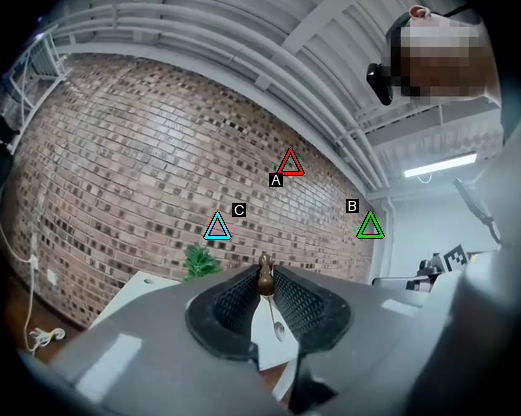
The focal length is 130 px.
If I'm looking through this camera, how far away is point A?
around 118 cm
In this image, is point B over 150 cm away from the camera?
yes
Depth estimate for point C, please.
around 80 cm
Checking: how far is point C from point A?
around 89 cm
